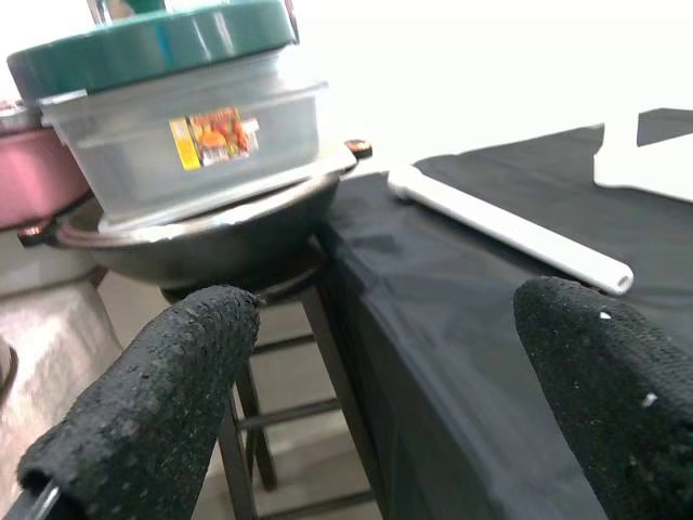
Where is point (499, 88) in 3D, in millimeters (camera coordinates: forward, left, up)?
(824, -281, 324)

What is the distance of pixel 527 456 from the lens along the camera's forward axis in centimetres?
23.9

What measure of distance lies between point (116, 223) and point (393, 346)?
37.5cm

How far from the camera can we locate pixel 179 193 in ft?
1.764

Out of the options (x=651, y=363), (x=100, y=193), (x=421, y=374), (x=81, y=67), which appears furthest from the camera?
(x=100, y=193)

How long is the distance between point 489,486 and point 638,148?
52.8cm

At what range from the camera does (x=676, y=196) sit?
517 millimetres

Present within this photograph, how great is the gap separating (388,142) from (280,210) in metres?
0.414

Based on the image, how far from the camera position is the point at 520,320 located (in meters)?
0.099

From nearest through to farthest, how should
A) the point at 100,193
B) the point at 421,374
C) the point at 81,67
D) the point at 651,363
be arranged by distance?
1. the point at 651,363
2. the point at 421,374
3. the point at 81,67
4. the point at 100,193

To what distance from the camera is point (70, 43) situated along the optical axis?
419mm

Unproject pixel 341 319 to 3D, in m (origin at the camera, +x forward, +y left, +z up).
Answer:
(0.570, 0.011, -0.076)

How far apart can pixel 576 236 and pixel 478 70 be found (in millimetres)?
466

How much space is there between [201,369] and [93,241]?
19.54 inches

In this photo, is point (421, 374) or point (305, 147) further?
point (305, 147)

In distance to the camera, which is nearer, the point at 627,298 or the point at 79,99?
the point at 627,298

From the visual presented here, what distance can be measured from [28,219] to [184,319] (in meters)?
0.622

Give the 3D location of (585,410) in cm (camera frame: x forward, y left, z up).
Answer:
(7.5, -4.0, -2.6)

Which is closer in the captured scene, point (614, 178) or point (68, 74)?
point (68, 74)

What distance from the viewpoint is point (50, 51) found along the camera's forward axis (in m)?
0.427

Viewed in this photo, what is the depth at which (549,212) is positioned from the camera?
0.538 meters

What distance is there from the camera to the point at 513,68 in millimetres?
815

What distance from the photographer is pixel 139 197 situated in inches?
21.03
